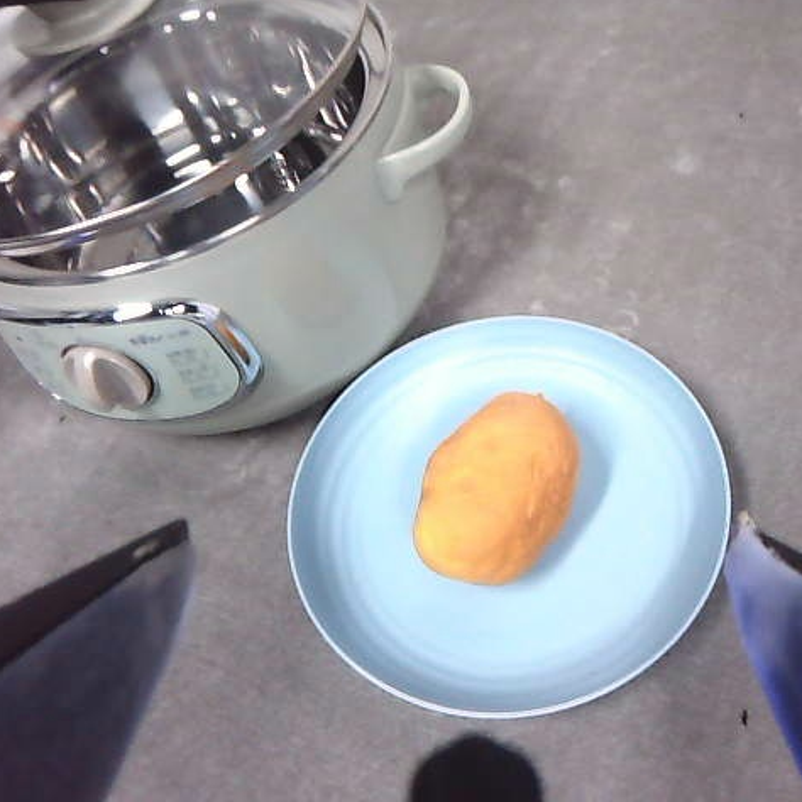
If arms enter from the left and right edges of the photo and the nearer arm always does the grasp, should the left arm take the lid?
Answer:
yes
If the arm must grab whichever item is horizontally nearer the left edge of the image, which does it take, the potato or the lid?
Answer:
the lid
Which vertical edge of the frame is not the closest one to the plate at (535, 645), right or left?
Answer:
left
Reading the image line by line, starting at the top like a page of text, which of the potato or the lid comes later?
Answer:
the potato
